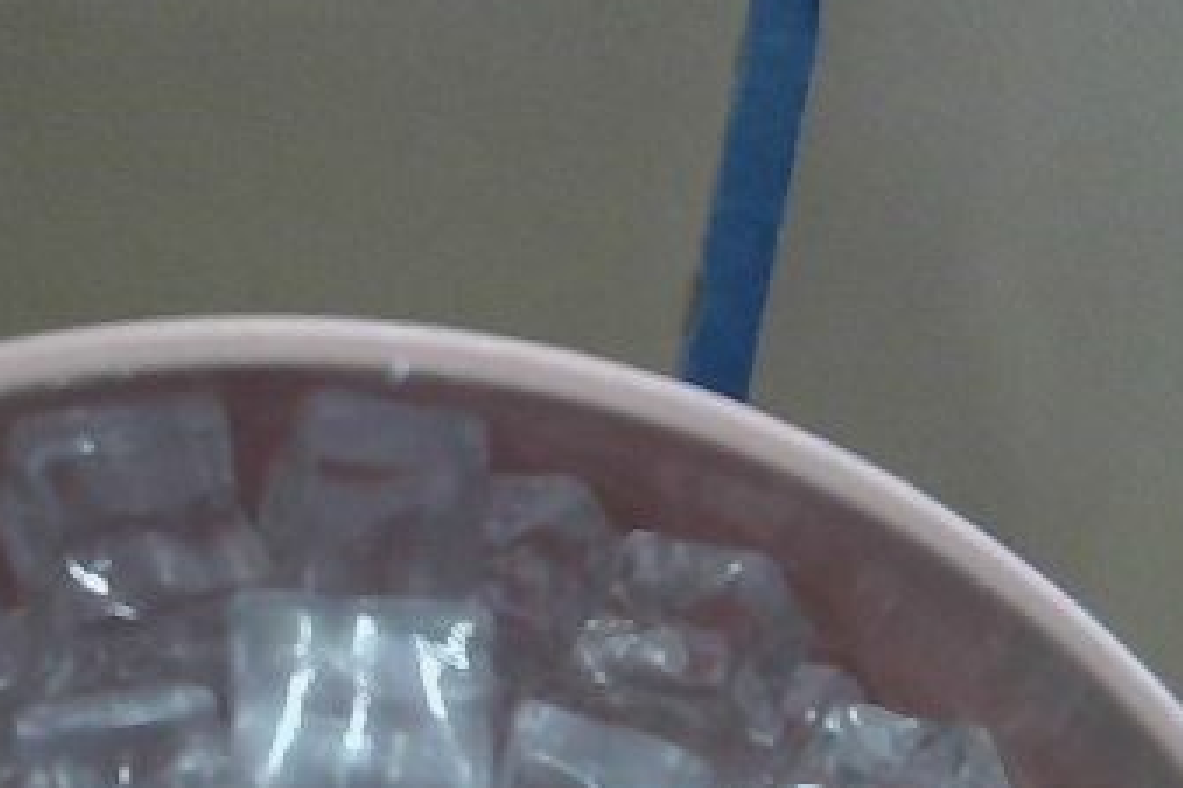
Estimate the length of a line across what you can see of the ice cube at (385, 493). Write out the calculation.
Real size ≈ 2.2 cm
Edges: (268, 489), (485, 497)
Size in pixels = √((485 - 268)² + (497 - 489)²) = 217 px
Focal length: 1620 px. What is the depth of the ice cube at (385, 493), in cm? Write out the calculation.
Distance = focal length × real size / size in pixels = 1620 × 2.2 / 217 = 16.4 cm
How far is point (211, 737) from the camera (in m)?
0.159
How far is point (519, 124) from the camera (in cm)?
21.6
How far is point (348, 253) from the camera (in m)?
0.217
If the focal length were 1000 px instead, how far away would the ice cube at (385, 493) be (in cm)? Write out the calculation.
Distance = focal length × real size / size in pixels = 1000 × 2.2 / 217 = 10.1 cm
